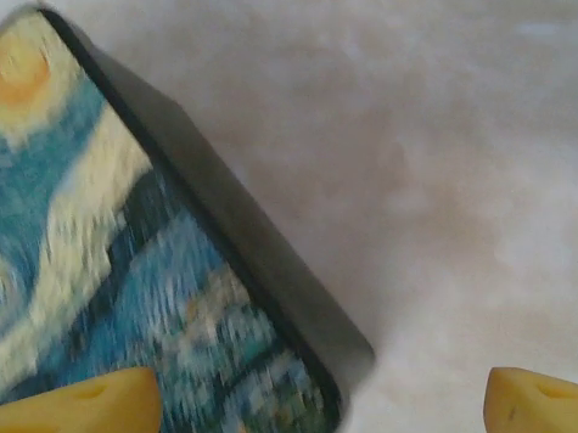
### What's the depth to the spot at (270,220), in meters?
around 0.226 meters

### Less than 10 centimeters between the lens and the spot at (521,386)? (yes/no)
yes

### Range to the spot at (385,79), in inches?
around 8.6 inches

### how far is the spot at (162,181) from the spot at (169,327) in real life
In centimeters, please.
around 4.3 centimeters

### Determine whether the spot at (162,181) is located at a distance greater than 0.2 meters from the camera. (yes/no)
no

